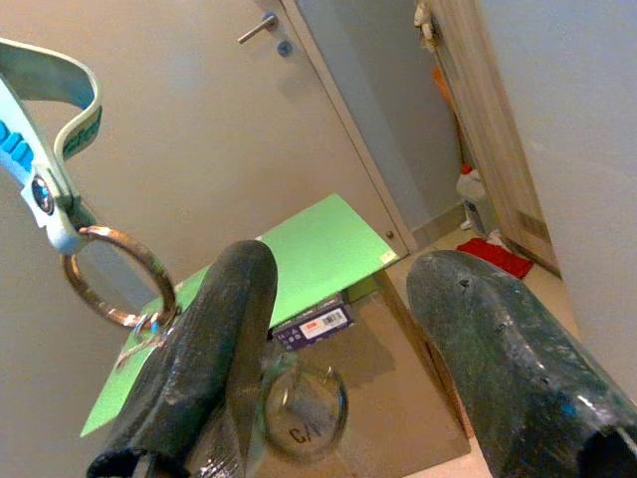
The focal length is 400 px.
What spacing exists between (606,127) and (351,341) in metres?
0.505

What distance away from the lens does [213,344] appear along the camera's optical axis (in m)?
0.063

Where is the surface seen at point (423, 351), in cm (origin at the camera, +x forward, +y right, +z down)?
(81.3, 21.6, 23.6)

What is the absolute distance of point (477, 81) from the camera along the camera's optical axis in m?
0.918

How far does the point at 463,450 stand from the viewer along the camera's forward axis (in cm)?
87.4

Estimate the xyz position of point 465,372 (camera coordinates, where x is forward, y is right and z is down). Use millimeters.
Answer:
(77, 29, 27)

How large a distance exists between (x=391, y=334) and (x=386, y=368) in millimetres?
85

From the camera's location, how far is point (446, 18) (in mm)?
902

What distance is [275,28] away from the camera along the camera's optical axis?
3.966 ft

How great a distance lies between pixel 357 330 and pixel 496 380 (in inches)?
26.98

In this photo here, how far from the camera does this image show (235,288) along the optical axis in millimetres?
74

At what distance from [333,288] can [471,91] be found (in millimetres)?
620

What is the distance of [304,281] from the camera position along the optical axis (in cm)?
74.9

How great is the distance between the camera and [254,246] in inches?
3.74

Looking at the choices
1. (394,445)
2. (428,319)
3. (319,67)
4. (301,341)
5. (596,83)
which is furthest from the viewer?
(319,67)

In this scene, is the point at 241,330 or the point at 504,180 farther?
the point at 504,180

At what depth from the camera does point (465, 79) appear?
95.5cm

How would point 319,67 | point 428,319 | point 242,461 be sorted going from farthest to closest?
point 319,67, point 428,319, point 242,461

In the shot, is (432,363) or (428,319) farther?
(432,363)

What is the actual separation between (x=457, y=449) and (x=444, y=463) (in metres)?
0.048

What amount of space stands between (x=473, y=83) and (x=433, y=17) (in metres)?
0.184

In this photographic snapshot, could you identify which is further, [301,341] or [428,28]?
[428,28]

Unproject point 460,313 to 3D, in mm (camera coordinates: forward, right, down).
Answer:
(78, 28, 15)
